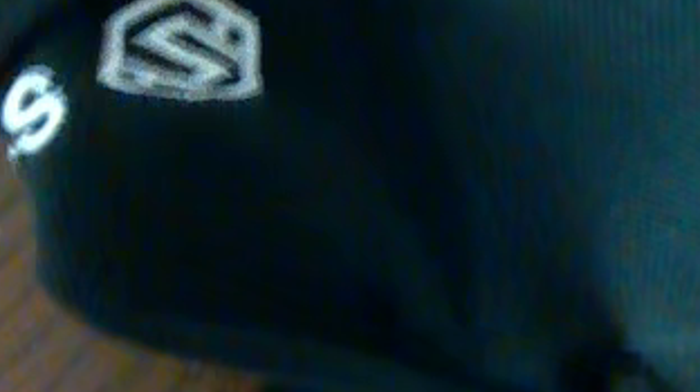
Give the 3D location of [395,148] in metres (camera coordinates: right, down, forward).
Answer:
(0.006, -0.006, 0.092)

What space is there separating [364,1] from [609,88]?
32 millimetres

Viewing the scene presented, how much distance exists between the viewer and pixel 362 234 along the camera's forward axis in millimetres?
93

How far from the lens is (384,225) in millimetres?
93

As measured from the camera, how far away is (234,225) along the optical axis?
9.1 cm

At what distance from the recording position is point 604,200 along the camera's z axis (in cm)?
8.2

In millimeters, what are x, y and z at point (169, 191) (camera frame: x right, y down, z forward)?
(-21, -1, 89)

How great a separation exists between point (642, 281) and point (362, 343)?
1.39 inches

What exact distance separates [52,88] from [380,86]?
37mm

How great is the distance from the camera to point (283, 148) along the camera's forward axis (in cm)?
9.2

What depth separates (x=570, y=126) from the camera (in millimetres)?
82

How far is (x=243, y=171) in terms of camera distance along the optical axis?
91 millimetres

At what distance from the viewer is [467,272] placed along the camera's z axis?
0.092 metres

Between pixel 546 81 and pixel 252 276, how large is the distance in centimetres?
4.2

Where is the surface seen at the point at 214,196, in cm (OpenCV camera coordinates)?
(-1.6, 0.0, 9.0)

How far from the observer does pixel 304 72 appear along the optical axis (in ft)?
0.300

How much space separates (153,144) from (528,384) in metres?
0.055
